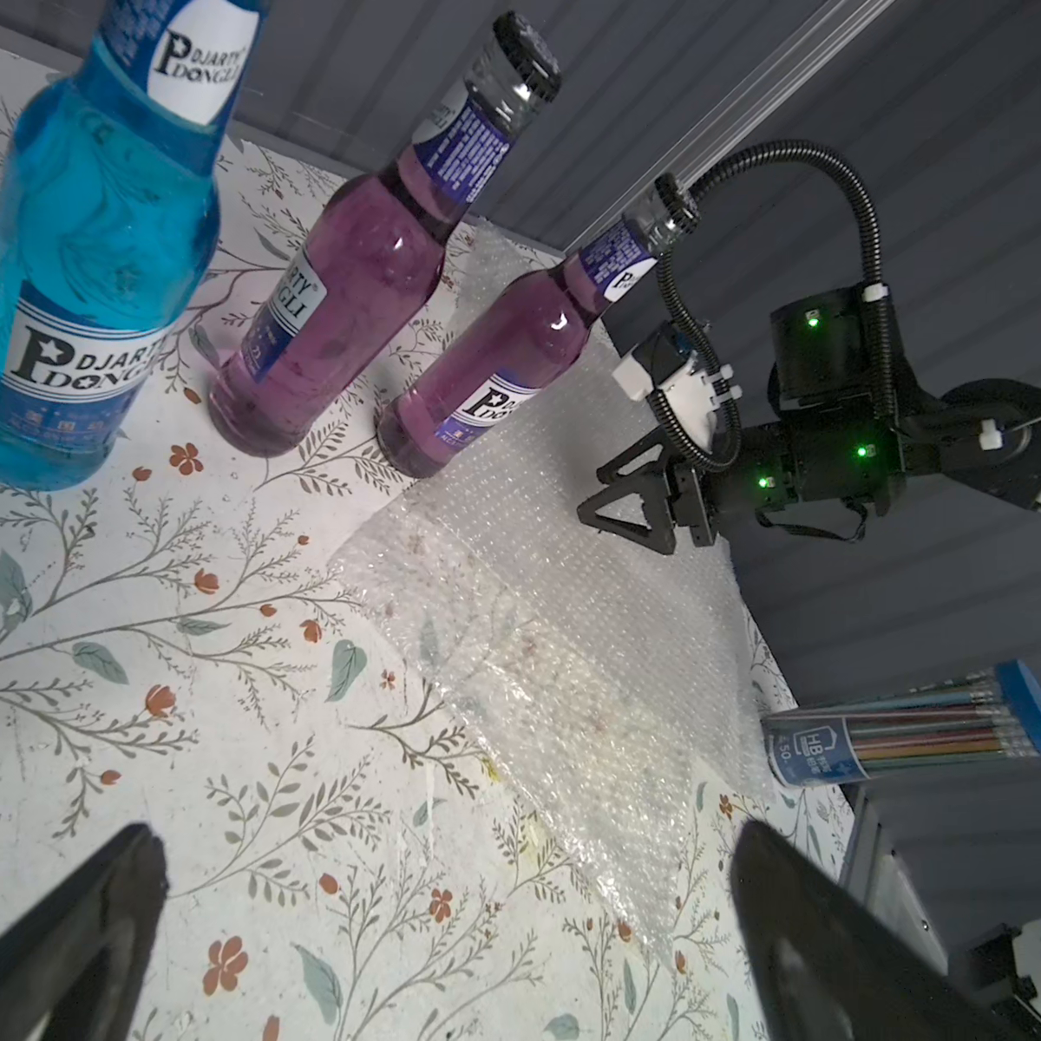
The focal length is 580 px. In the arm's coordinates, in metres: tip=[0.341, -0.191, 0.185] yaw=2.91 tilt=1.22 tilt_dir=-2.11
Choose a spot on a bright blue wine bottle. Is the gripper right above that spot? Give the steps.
Bright blue wine bottle: pixel (104, 225)
Going straight down, the gripper lands at: (135, 921)
Gap right in the image: about -0.086 m
Gap up in the image: about 0.132 m
Image right, in the arm's axes = (cos(yaw), sin(yaw)) = (cos(2.91), sin(2.91)) = (-0.973, 0.230)
Image up, in the arm's axes = (-sin(yaw), cos(yaw)) = (-0.230, -0.973)
Move = gap right * image right + gap up * image up = -0.086 * (-0.973, 0.230) + 0.132 * (-0.230, -0.973) = (0.053, -0.148) m
Goal = tip + move = (0.341, -0.191) + (0.053, -0.148) = (0.394, -0.339) m
Distance to move = sqrt(0.053^2 + (-0.148)^2) = 0.157 m
Lined up (within 0.02 m)? 0.157 >= 0.02, so no
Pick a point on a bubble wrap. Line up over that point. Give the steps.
Bubble wrap: pixel (578, 641)
Going straight down, the gripper lands at: (135, 921)
Gap right in the image: about 0.264 m
Gap up in the image: about 0.175 m
Image right, in the arm's axes = (cos(yaw), sin(yaw)) = (cos(2.91), sin(2.91)) = (-0.973, 0.230)
Image up, in the arm's axes = (-sin(yaw), cos(yaw)) = (-0.230, -0.973)
Move = gap right * image right + gap up * image up = 0.264 * (-0.973, 0.230) + 0.175 * (-0.230, -0.973) = (-0.297, -0.110) m
Goal = tip + move = (0.341, -0.191) + (-0.297, -0.110) = (0.044, -0.301) m
Distance to move = sqrt((-0.297)^2 + (-0.110)^2) = 0.317 m
Already lined up (within 0.02 m)? 0.317 >= 0.02, so no
